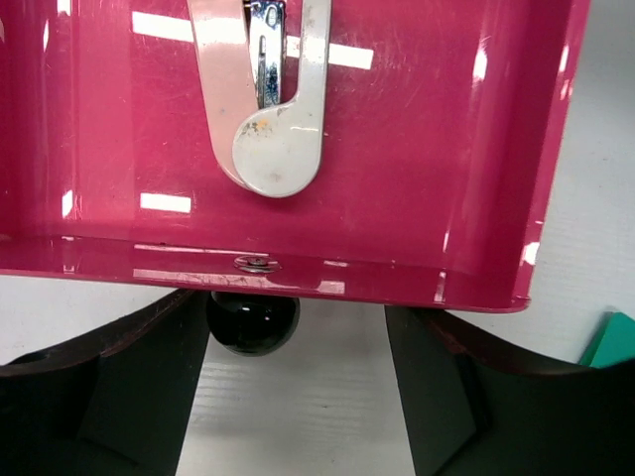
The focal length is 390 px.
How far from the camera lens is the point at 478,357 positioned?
0.075 meters

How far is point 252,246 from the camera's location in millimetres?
148

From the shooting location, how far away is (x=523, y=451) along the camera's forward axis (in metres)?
0.058

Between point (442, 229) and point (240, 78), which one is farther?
point (442, 229)

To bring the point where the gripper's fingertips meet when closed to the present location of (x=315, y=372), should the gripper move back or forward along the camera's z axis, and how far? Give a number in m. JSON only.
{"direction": "forward", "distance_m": 0.039}

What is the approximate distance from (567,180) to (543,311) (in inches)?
2.76

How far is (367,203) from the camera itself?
0.150m

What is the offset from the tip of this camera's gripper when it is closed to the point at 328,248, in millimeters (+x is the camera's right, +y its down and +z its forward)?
(11, -15, 1)

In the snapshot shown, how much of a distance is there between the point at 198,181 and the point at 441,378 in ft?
0.349

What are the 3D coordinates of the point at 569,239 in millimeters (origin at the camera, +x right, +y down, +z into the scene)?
(134, -2, 201)

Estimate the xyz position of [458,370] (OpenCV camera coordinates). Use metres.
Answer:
(0.029, 0.025, 0.076)

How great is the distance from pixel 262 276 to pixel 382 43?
98 millimetres

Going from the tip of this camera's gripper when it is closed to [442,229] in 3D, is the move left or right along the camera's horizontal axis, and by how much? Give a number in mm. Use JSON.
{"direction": "right", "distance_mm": 56}

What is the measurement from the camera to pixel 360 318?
0.191 m

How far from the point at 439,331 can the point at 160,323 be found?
2.75 inches

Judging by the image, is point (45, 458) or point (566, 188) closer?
point (45, 458)

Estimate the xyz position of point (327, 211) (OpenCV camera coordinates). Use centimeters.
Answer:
(0.5, -1.2, 14.9)

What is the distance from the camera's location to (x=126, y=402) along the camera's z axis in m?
0.082

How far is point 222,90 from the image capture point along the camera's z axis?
13.1cm

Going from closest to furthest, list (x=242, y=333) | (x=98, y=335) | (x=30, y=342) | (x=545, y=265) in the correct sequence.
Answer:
(x=98, y=335) < (x=242, y=333) < (x=30, y=342) < (x=545, y=265)

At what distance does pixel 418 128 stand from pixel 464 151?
21 mm

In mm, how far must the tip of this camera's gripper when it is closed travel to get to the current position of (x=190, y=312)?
42

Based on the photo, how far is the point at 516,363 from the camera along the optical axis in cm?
7.0

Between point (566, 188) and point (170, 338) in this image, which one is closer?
point (170, 338)

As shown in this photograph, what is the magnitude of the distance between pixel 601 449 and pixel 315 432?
162 millimetres

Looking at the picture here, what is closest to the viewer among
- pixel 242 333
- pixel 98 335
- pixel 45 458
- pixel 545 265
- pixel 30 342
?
pixel 45 458

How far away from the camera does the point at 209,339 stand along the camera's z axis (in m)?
0.185
